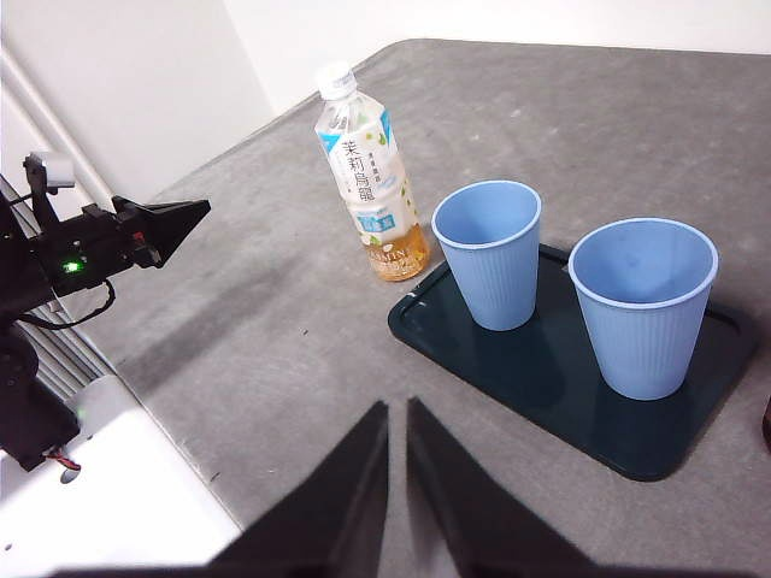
<question>Give the true size of the bottle near (354,131) along its longest axis. Tell me briefly.</question>
<answer>A ruler laid along the bottle near (354,131) would read about 210mm.</answer>
<question>I want to know how far the bottle near (354,131) is from the camera. Tell me briefly.</question>
<answer>The distance between the lens and the bottle near (354,131) is 424mm.</answer>
<question>width of the bottle near (354,131)? Tell me briefly.</question>
<answer>To grasp the bottle near (354,131), the gripper must open about 59mm.</answer>
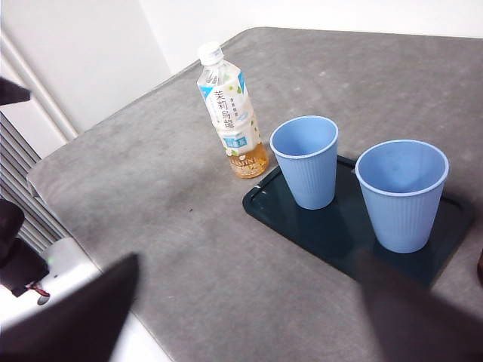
<question>I want to know how far the bottle is from the camera. Tell me briefly.</question>
<answer>The distance between the lens and the bottle is 430mm.</answer>
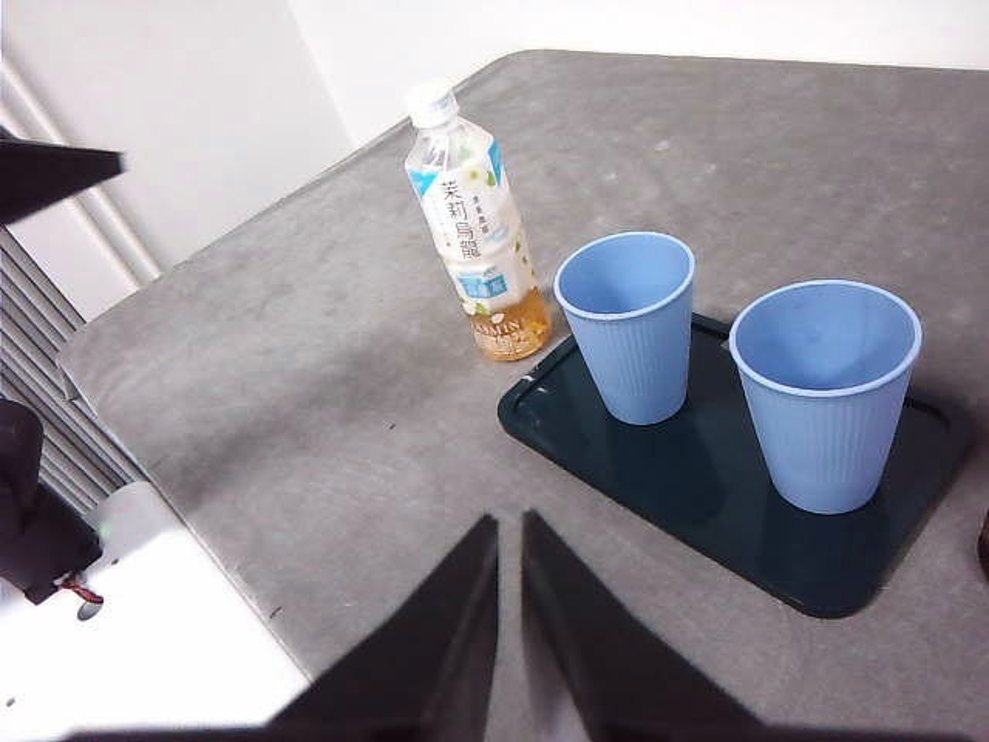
<question>I want to know how far the bottle is from the camera. Tell me briefly.</question>
<answer>The distance between the lens and the bottle is 428mm.</answer>
